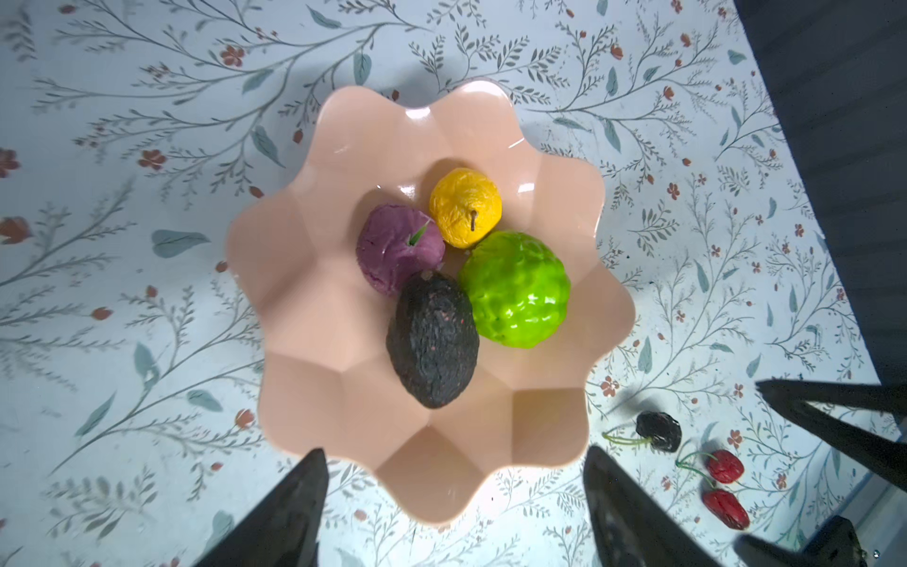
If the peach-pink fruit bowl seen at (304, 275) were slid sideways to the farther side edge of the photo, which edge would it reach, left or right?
right
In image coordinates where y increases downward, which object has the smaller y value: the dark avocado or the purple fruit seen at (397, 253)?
the purple fruit
